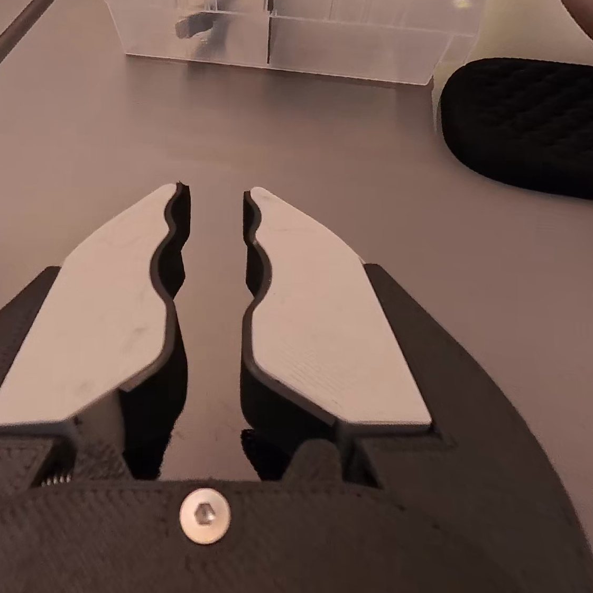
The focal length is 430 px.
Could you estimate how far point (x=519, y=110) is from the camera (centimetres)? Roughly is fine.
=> 32 centimetres
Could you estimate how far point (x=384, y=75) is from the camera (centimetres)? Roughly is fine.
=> 34 centimetres
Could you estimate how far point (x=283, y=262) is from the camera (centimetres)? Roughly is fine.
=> 10 centimetres
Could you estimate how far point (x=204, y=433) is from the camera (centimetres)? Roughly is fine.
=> 22 centimetres
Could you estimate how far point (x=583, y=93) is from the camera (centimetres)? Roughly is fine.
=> 33 centimetres
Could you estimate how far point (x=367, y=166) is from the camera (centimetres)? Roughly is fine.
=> 31 centimetres
